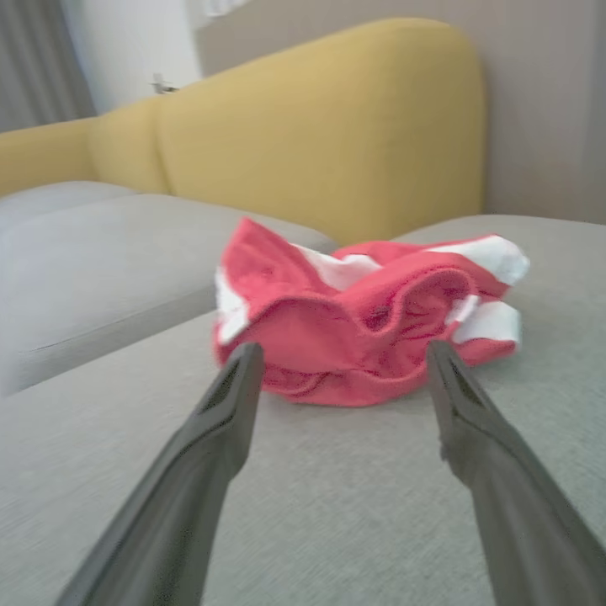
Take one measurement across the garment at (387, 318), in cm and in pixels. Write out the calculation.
Real span: about 18.5 cm
Edge pixels: (217, 306), (520, 328)
Span in the image = sqrt((520 - 217)^2 + (328 - 306)^2) = 304 px
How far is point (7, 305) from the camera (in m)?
0.619
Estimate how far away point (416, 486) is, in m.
0.201
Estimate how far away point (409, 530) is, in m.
0.182
